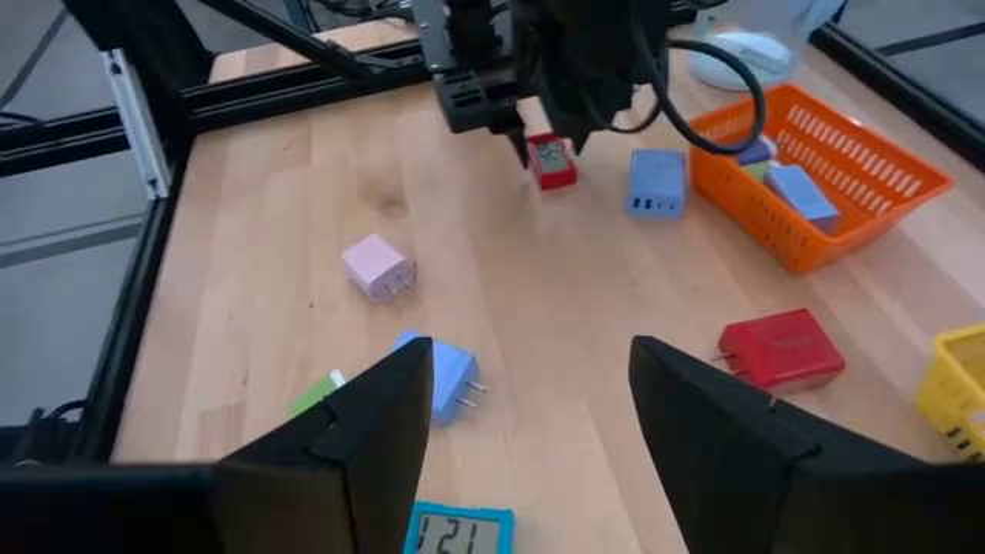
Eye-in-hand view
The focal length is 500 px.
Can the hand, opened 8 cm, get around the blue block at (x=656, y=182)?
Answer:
yes
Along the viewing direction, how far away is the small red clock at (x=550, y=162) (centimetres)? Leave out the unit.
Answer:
46.6
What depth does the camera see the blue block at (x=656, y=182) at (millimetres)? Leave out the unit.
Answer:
414
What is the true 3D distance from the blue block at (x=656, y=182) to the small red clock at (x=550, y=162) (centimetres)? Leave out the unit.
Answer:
10.1
